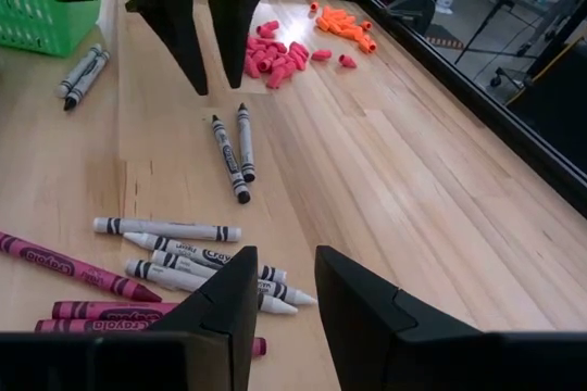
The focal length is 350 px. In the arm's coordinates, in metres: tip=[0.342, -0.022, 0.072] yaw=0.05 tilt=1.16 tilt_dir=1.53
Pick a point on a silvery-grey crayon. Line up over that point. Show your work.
Silvery-grey crayon: at (240, 188)
Spot straight below the gripper: (242, 358)
Offset right in the image ≈ -0.007 m
Offset up in the image ≈ 0.103 m
Image right, in the arm's axes = (cos(yaw), sin(yaw)) = (cos(0.05), sin(0.05)) = (0.999, 0.050)
Image up, in the arm's axes = (-sin(yaw), cos(yaw)) = (-0.050, 0.999)
Move = offset right × image right + offset up × image up = -0.007 × (0.999, 0.050) + 0.103 × (-0.050, 0.999) = (-0.012, 0.103) m
Goal = tip + move = (0.342, -0.022) + (-0.012, 0.103) = (0.330, 0.081) m
Distance to move = √((-0.012)² + 0.103²) = 0.104 m
Lined up before moving (within 0.02 m)? 0.104 ≥ 0.02, so no
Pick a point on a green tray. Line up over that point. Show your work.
Green tray: at (42, 26)
Spot straight below the gripper: (242, 358)
Offset right in the image ≈ -0.176 m
Offset up in the image ≈ 0.228 m
Image right, in the arm's axes = (cos(yaw), sin(yaw)) = (cos(0.05), sin(0.05)) = (0.999, 0.050)
Image up, in the arm's axes = (-sin(yaw), cos(yaw)) = (-0.050, 0.999)
Move = offset right × image right + offset up × image up = -0.176 × (0.999, 0.050) + 0.228 × (-0.050, 0.999) = (-0.187, 0.219) m
Goal = tip + move = (0.342, -0.022) + (-0.187, 0.219) = (0.155, 0.197) m
Distance to move = √((-0.187)² + 0.219²) = 0.288 m
Lined up before moving (within 0.02 m)? 0.288 ≥ 0.02, so no
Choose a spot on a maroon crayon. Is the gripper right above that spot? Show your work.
Maroon crayon: at (11, 244)
Spot straight below the gripper: (242, 358)
Offset right in the image ≈ -0.119 m
Offset up in the image ≈ 0.041 m
Image right, in the arm's axes = (cos(yaw), sin(yaw)) = (cos(0.05), sin(0.05)) = (0.999, 0.050)
Image up, in the arm's axes = (-sin(yaw), cos(yaw)) = (-0.050, 0.999)
Move = offset right × image right + offset up × image up = -0.119 × (0.999, 0.050) + 0.041 × (-0.050, 0.999) = (-0.121, 0.035) m
Goal = tip + move = (0.342, -0.022) + (-0.121, 0.035) = (0.221, 0.013) m
Distance to move = √((-0.121)² + 0.035²) = 0.126 m
Lined up (within 0.02 m)? 0.126 ≥ 0.02, so no
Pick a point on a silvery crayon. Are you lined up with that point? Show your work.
Silvery crayon: at (242, 113)
Spot straight below the gripper: (242, 358)
Offset right in the image ≈ -0.008 m
Offset up in the image ≈ 0.191 m
Image right, in the arm's axes = (cos(yaw), sin(yaw)) = (cos(0.05), sin(0.05)) = (0.999, 0.050)
Image up, in the arm's axes = (-sin(yaw), cos(yaw)) = (-0.050, 0.999)
Move = offset right × image right + offset up × image up = -0.008 × (0.999, 0.050) + 0.191 × (-0.050, 0.999) = (-0.018, 0.190) m
Goal = tip + move = (0.342, -0.022) + (-0.018, 0.190) = (0.324, 0.168) m
Distance to move = √((-0.018)² + 0.190²) = 0.191 m
Lined up (within 0.02 m)? 0.191 ≥ 0.02, so no
